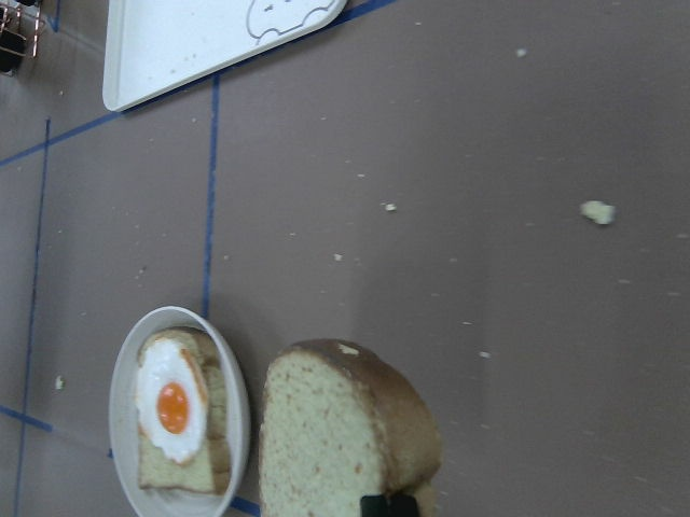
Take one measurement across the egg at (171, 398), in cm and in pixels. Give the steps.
Real size ~ 10.3 cm
Opposite edges: (171, 339), (171, 459)
Size in the image = 459 - 339 = 120 px
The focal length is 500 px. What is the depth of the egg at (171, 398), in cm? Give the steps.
Depth = focal length * real size / size in the image = 500 * 10.3 / 120 = 42.9 cm
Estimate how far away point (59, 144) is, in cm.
70.9
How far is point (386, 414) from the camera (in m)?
0.156
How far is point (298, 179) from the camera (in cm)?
41.1
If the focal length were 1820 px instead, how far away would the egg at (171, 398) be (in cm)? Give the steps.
Depth = focal length * real size / size in the image = 1820 * 10.3 / 120 = 156.2 cm
